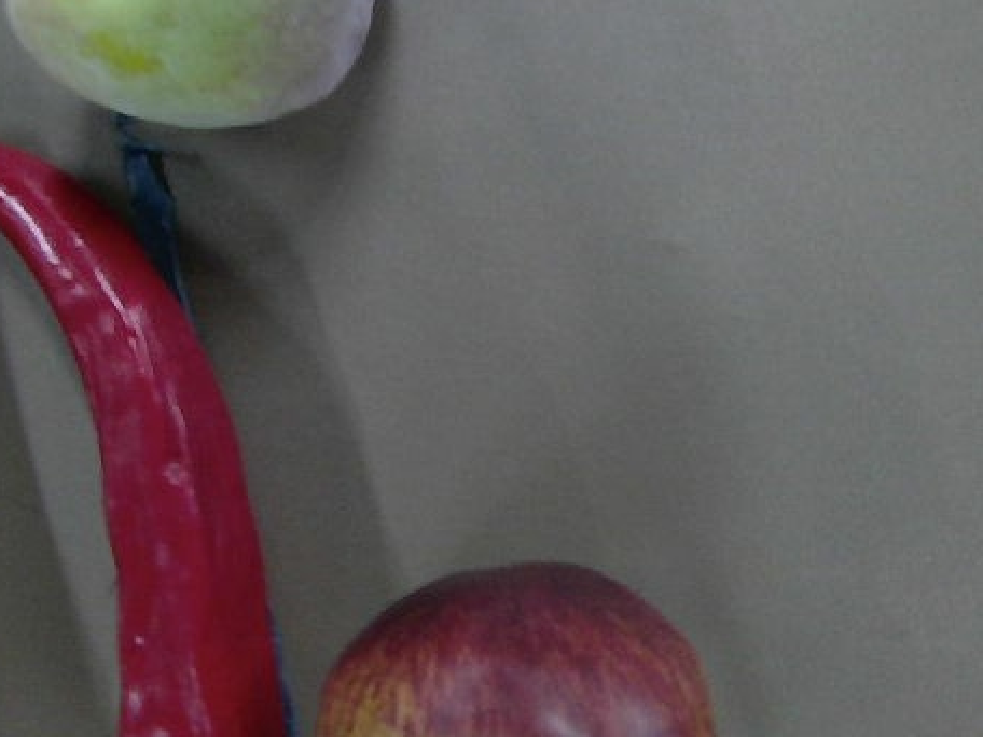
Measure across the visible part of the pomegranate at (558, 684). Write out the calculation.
Physical span ~ 6.5 cm
Opposite edges: (326, 684), (705, 684)
Apparent span = 705 - 326 = 379 px
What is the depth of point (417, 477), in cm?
21.6
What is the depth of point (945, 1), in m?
0.21
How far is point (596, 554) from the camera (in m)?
0.21
